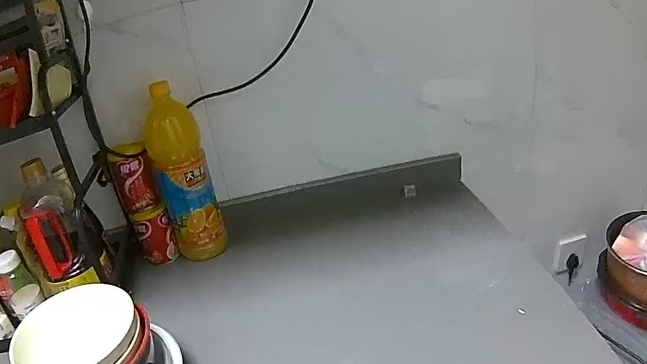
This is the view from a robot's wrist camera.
the orange juice bottle at (171,132) span across (inches) = 2.8
closest between the orange juice bottle at (171,132) and the white bowl at (85,327) = white bowl
range the black rack at (13,27) to the orange juice bottle at (171,132) (inches) = 11.7
